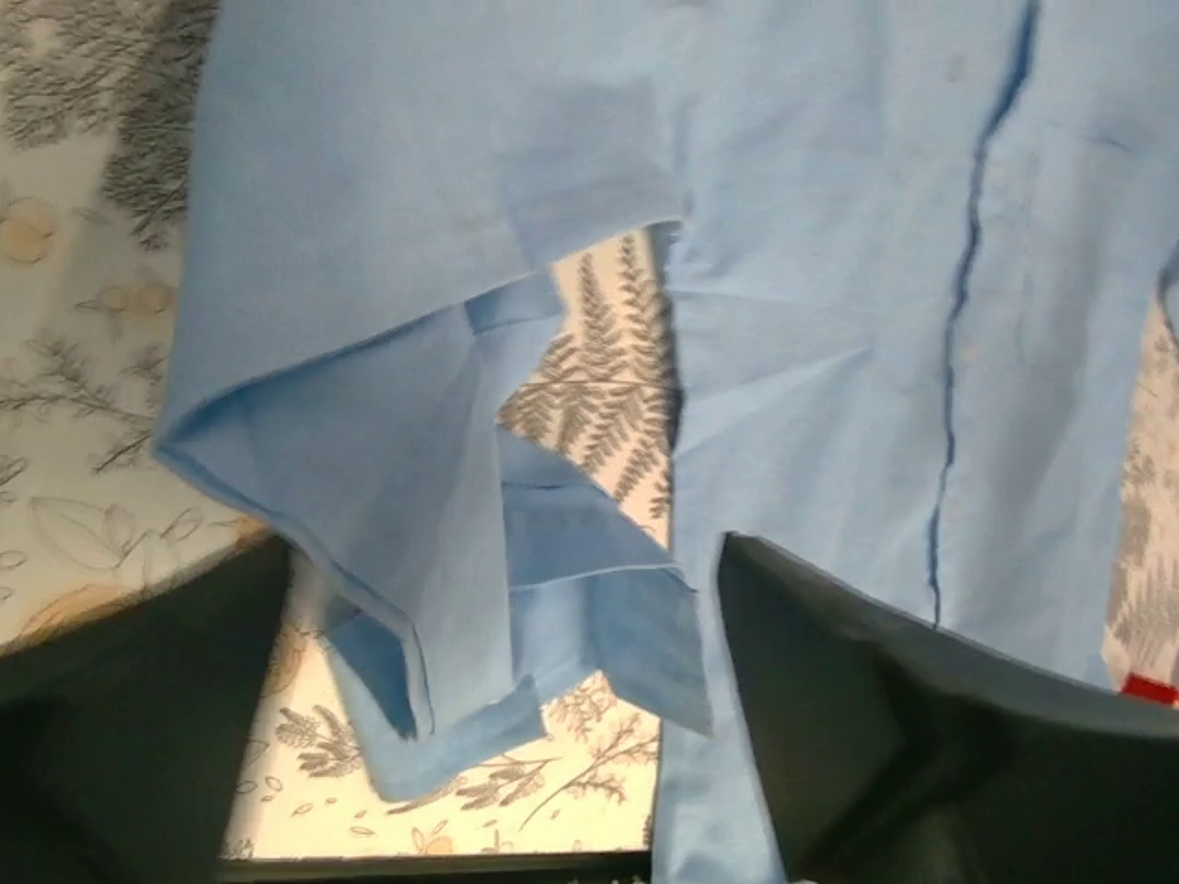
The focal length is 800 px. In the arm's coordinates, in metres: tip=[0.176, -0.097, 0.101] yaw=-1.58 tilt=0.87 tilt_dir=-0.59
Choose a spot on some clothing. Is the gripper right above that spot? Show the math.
Clothing: pixel (931, 175)
Where the gripper would land: (446, 521)
Error right in the picture ≈ 0.281 m
Error up in the picture ≈ 0.105 m
Picture right, in the arm's axes = (cos(yaw), sin(yaw)) = (cos(-1.58), sin(-1.58)) = (-0.009, -1.000)
Picture up, in the arm's axes = (-sin(yaw), cos(yaw)) = (1.000, -0.009)
Move = error right × picture right + error up × picture up = 0.281 × (-0.009, -1.000) + 0.105 × (1.000, -0.009) = (0.102, -0.282) m
New position = tip + move = (0.176, -0.097) + (0.102, -0.282) = (0.278, -0.379) m
Distance to move = √(0.102² + (-0.282)²) = 0.300 m
Lined up (within 0.02 m)? 0.300 ≥ 0.02, so no
